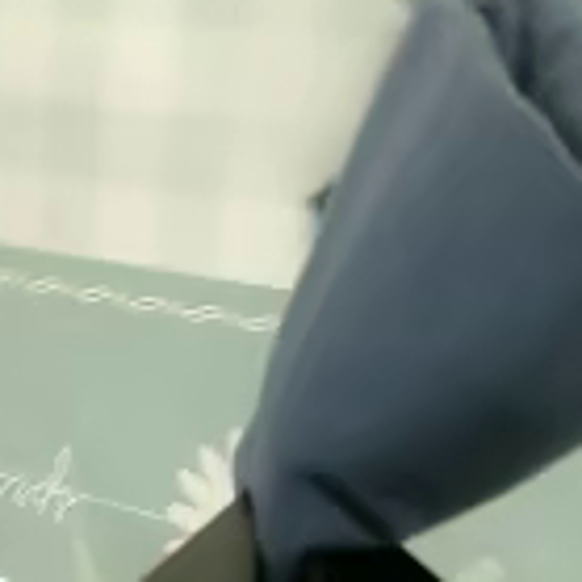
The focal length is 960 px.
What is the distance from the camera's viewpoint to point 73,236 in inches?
20.96

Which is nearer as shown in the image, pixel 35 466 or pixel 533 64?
pixel 533 64

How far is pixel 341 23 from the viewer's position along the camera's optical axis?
44.3cm

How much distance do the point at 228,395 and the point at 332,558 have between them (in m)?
0.348

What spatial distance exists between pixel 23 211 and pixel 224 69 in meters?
0.154

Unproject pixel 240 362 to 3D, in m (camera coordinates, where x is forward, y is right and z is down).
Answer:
(0.493, -0.026, 0.037)

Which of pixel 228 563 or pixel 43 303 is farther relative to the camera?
pixel 43 303

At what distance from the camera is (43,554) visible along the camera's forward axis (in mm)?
575

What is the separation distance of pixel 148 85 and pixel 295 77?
0.278ft

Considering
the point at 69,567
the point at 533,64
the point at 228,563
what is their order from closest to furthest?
the point at 228,563
the point at 533,64
the point at 69,567

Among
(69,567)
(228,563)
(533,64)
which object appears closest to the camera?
(228,563)

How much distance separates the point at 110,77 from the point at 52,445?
21.6 centimetres

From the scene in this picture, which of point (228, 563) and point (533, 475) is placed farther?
point (533, 475)

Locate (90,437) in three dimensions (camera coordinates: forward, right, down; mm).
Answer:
(547, -115, 84)

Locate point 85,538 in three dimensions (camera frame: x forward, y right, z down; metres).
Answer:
(0.557, -0.121, 0.145)

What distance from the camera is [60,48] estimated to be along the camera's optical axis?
51.8 cm

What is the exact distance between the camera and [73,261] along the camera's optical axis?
21.05 inches

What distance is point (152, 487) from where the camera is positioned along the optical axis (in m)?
0.530

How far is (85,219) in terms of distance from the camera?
526 millimetres

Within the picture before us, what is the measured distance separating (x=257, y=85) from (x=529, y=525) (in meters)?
0.243

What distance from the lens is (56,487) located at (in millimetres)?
564

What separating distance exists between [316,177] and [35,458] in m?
0.250

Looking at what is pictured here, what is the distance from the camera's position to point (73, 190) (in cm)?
52.8
